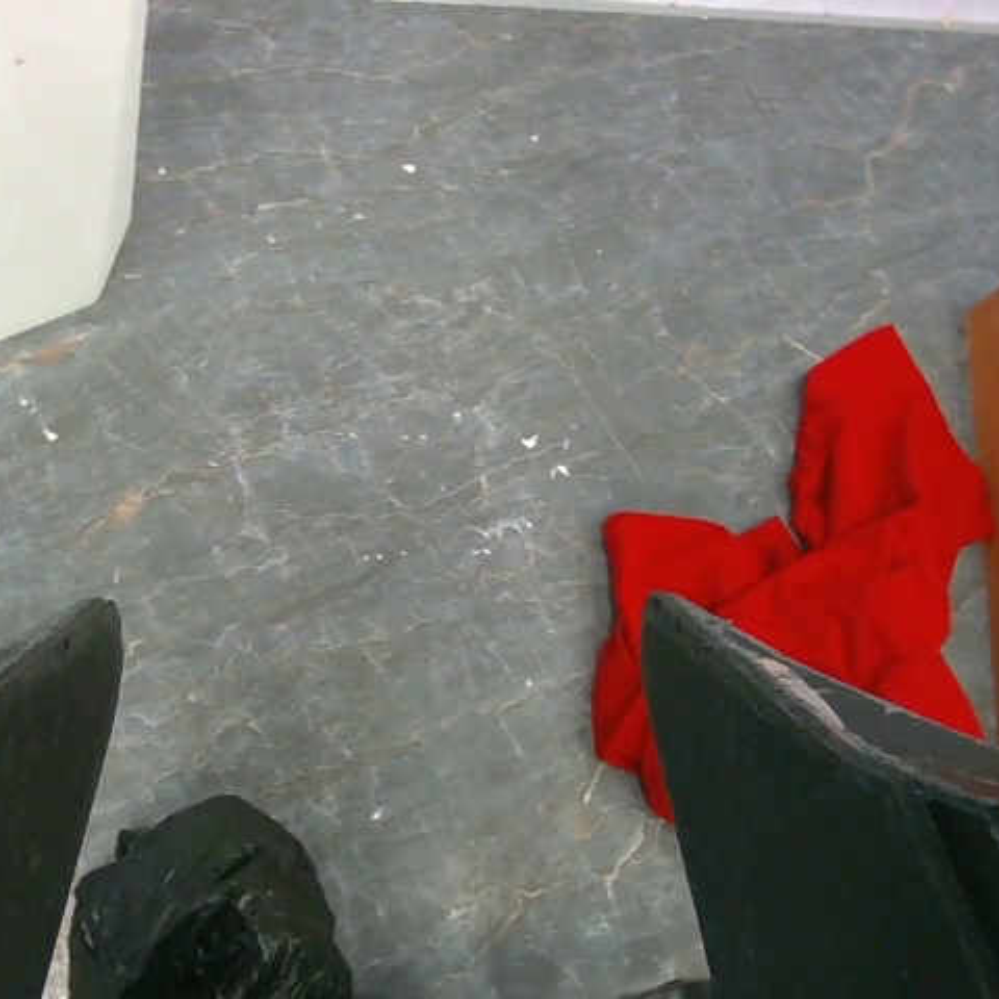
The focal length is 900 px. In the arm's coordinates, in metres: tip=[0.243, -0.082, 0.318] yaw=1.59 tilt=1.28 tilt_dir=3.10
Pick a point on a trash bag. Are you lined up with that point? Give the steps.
Trash bag: pixel (207, 920)
Going straight down, the gripper lands at: (262, 786)
Gap right in the picture ≈ -0.023 m
Gap up in the picture ≈ -0.055 m
Picture right, in the arm's axes = (cos(yaw), sin(yaw)) = (cos(1.59), sin(1.59)) = (-0.019, 1.000)
Picture up, in the arm's axes = (-sin(yaw), cos(yaw)) = (-1.000, -0.019)
Move = gap right × picture right + gap up × picture up = -0.023 × (-0.019, 1.000) + (-0.055) × (-1.000, -0.019) = (0.055, -0.022) m
Goal = tip + move = (0.243, -0.082) + (0.055, -0.022) = (0.298, -0.104) m
Distance to move = √(0.055² + (-0.022)²) = 0.059 m
Lined up (within 0.02 m)? 0.059 ≥ 0.02, so no
